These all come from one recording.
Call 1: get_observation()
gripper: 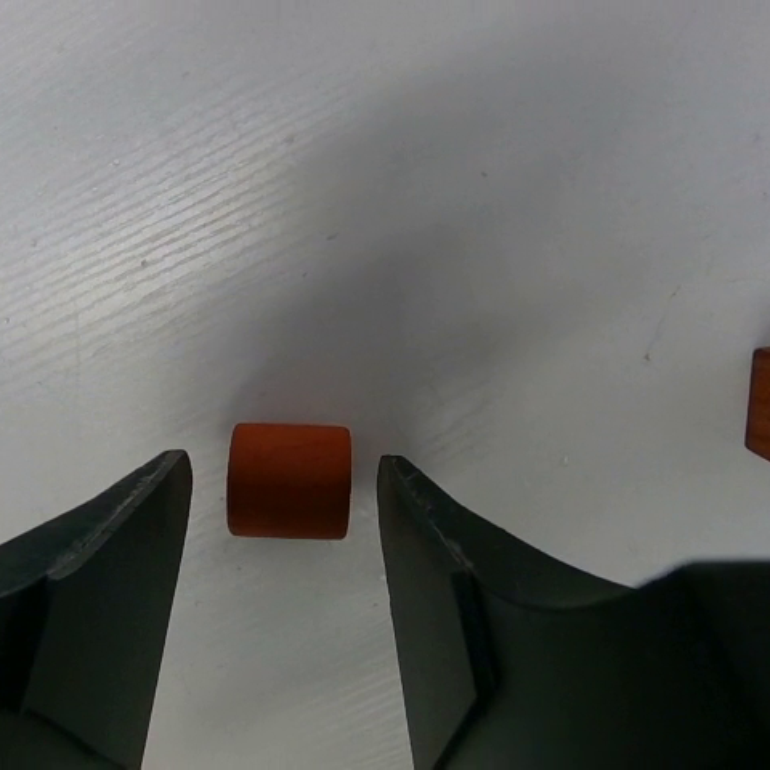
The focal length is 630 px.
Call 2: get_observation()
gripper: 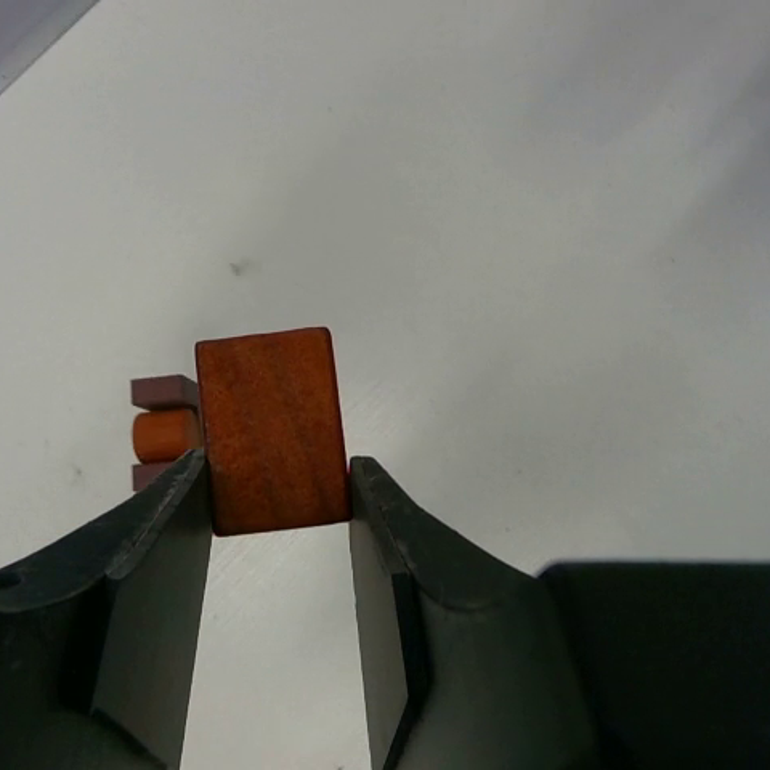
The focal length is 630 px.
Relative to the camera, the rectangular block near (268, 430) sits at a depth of 0.138 m.
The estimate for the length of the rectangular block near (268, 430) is 0.043 m.
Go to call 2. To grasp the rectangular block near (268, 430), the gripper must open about 0.030 m.
